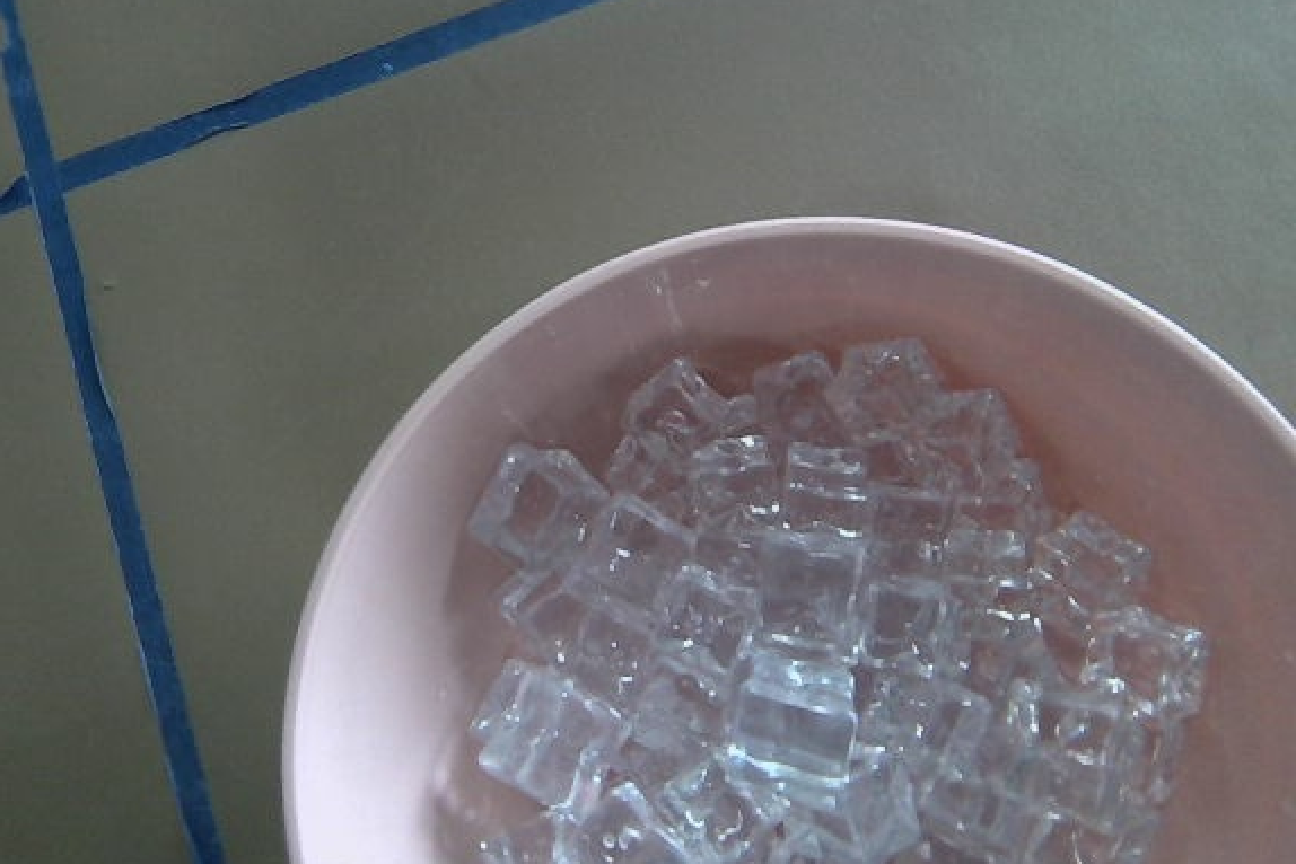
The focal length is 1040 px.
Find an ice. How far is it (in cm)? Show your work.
Location: (536, 510)
Opposite edges: (509, 555), (568, 454)
Size in pixels = sqrt((568 - 509)**2 + (555 - 454)**2) = 117 px
True size ~ 2.8 cm
Distance from the camera = focal length * true size / size in pixels = 1040 * 2.8 / 117 = 24.9 cm
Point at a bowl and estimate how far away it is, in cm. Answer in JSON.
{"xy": [1148, 434], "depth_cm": 20.7}
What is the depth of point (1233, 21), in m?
0.277
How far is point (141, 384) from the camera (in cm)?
31.6
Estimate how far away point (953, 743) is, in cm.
22.9
